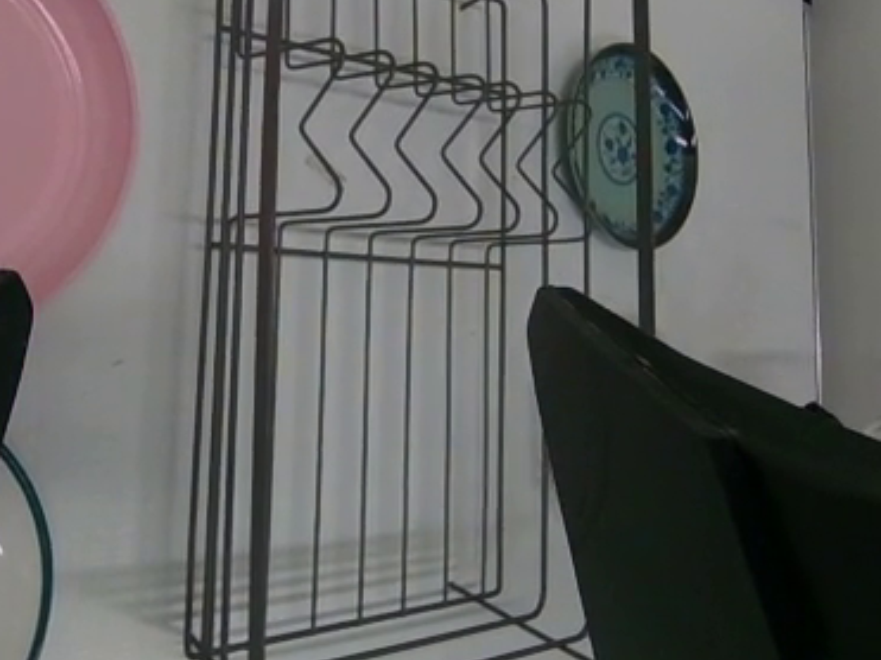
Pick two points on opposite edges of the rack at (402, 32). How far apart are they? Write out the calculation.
True size ≈ 24.6 cm
Opposite edges: (206, 270), (654, 291)
Size in pixels = √((654 - 206)² + (291 - 270)²) = 448 px
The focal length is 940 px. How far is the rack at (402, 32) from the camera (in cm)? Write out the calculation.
Distance from the camera = focal length × true size / size in pixels = 940 × 24.6 / 448 = 51.6 cm
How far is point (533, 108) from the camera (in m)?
0.619
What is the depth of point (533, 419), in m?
0.604
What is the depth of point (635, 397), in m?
0.101
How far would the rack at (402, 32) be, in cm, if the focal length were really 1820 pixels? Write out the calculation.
Distance from the camera = focal length × true size / size in pixels = 1820 × 24.6 / 448 = 99.9 cm
